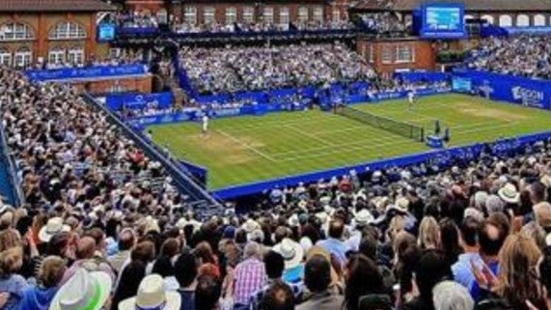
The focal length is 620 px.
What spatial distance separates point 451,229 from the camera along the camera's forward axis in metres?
7.92

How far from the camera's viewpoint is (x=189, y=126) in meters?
48.9

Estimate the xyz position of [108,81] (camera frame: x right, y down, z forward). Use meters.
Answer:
(-14.88, -6.53, 54.79)

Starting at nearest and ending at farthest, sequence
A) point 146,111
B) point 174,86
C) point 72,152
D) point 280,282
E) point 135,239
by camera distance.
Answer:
point 280,282, point 135,239, point 72,152, point 146,111, point 174,86

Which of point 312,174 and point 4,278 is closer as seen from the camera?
point 4,278

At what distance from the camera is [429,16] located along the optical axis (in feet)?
236

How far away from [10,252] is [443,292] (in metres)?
5.29

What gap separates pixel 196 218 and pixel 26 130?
37.4ft

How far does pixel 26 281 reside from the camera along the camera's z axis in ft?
24.6

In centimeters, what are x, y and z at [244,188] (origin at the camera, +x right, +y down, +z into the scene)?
(-161, 174, 3197)

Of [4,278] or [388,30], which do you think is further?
[388,30]

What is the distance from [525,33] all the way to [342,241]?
76795 millimetres

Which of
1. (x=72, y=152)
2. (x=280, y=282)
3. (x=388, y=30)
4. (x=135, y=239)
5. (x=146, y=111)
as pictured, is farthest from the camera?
(x=388, y=30)

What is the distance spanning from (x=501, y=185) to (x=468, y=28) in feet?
226

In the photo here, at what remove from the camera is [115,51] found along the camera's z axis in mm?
60748

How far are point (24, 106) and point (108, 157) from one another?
7.20 m

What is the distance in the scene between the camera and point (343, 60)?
227 ft

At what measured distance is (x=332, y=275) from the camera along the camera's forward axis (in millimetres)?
6887

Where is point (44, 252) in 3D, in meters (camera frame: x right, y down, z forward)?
(-3.82, 1.61, 10.03)

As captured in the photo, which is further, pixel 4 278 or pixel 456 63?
pixel 456 63

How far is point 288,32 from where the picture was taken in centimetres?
6945

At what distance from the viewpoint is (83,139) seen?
28759 millimetres

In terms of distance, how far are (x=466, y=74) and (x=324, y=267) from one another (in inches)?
2478
